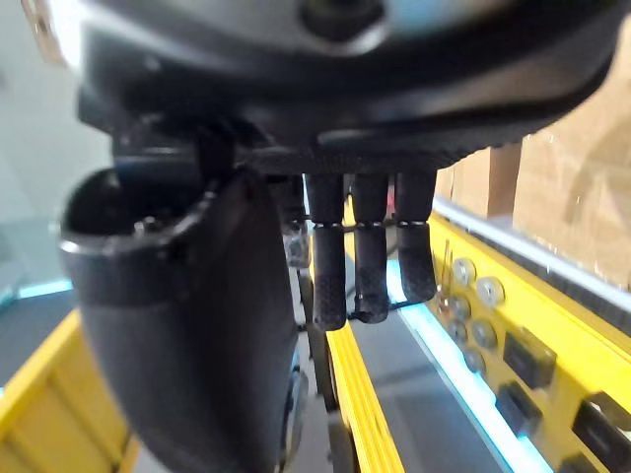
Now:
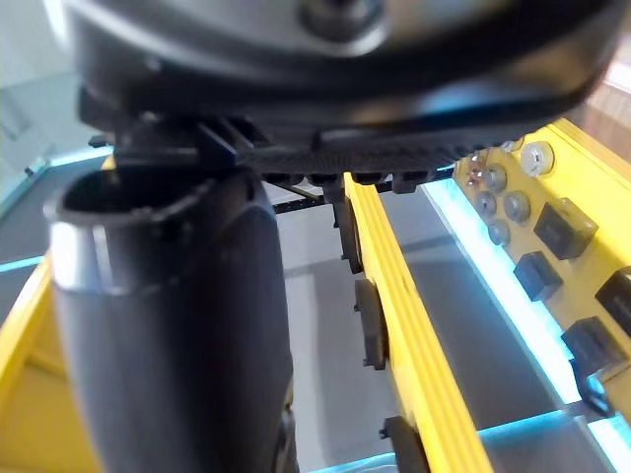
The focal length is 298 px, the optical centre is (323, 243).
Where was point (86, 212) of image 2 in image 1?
on the gripper
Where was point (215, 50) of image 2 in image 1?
on the gripper
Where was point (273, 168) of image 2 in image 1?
on the gripper
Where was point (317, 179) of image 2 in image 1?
on the gripper
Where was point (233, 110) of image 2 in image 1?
on the gripper
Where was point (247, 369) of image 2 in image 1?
on the gripper
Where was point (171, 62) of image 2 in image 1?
on the gripper
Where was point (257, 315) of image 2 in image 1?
on the gripper
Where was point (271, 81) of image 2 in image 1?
on the gripper
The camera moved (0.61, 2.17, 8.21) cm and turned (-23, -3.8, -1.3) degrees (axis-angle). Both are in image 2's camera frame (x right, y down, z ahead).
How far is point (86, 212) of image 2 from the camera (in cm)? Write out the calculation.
In image 1: it moves with the camera, so can't triangulate
Depth by eye ≈ 4.3 cm
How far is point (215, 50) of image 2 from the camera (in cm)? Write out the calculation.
In image 1: it moves with the camera, so can't triangulate
Depth by eye ≈ 4.5 cm
